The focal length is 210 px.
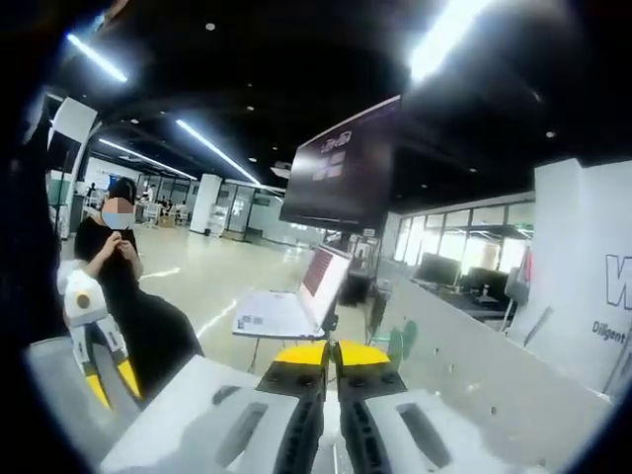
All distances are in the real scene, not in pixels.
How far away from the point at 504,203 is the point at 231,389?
4.283 m

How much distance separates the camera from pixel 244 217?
18.049 feet

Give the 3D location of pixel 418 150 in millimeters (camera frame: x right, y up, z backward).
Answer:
(1344, 1378, -2705)

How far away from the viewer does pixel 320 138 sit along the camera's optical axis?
703 mm

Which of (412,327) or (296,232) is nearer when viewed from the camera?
(412,327)

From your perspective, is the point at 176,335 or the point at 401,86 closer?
the point at 176,335

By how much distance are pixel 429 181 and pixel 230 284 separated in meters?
4.095

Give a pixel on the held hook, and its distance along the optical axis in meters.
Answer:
(396, 346), 0.203 meters

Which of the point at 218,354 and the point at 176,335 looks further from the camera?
the point at 218,354

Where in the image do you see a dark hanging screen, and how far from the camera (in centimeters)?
[342, 173], 53.2 centimeters

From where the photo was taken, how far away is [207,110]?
2.408 m

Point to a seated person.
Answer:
(114, 247)

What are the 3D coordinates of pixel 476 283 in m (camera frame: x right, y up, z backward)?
(2.516, -0.700, -2.856)

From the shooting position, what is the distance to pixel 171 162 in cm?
472.3

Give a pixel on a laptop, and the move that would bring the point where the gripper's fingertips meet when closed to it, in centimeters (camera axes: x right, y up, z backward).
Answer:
[286,306], offset (-16.1, -17.7, -59.8)

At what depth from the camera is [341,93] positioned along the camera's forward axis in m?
1.918

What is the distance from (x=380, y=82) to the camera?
1.603 meters

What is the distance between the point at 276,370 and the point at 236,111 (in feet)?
11.309

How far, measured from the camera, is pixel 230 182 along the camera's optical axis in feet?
17.867

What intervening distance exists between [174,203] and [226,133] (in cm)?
428.5

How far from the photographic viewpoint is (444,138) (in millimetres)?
2178
